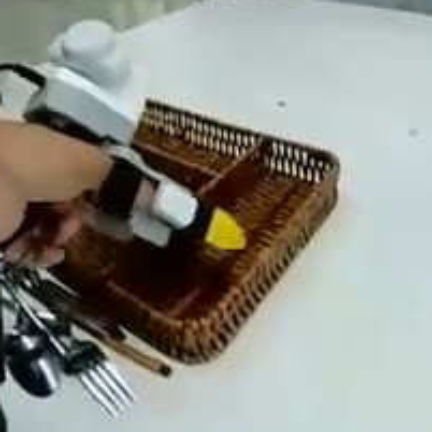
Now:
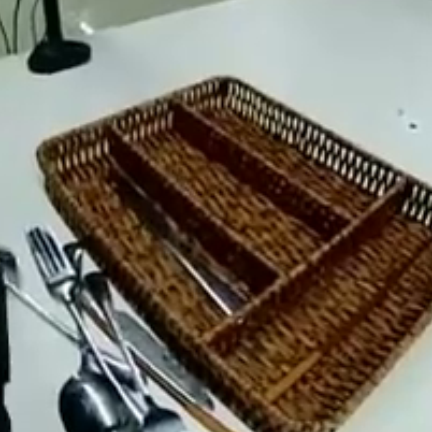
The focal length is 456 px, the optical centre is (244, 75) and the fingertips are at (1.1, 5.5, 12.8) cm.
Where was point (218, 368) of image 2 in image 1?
[127, 307]
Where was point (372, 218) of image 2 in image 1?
[238, 172]
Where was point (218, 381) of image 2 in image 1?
[128, 317]
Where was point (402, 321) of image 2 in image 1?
[277, 249]
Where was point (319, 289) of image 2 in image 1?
[202, 235]
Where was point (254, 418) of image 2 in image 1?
[161, 341]
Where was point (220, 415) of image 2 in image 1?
[131, 343]
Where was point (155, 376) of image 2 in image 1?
[76, 321]
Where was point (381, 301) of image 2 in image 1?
[257, 238]
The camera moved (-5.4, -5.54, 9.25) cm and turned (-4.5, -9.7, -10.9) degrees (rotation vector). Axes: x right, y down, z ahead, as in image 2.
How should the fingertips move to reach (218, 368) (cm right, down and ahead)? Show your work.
Match in image 1: (127, 307)
Lens distortion: too large to triangulate
Depth ≈ 23.5 cm
Right of the camera ≈ -1.6 cm
Down from the camera ≈ 17.9 cm
From the fingertips = (right, down, depth) − fingertips = (-1.6, 17.9, 23.5) − (1.1, 5.5, 12.8) = (-2.7, 12.4, 10.7) cm
Between the fingers? no
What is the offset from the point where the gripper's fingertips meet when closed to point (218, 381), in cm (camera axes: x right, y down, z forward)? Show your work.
Match in image 1: (128, 317)
Lens distortion: too large to triangulate
Depth ≈ 24.1 cm
Right of the camera ≈ -1.7 cm
Down from the camera ≈ 19.5 cm
From the fingertips = (right, down, depth) − fingertips = (-1.7, 19.5, 24.1) − (1.1, 5.5, 12.8) = (-2.8, 14.0, 11.3) cm
Between the fingers? no
